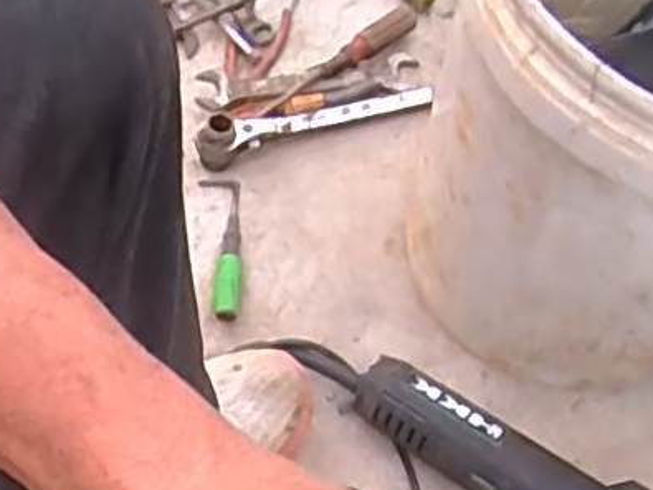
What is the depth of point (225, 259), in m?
0.80
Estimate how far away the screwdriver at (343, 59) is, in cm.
86.3
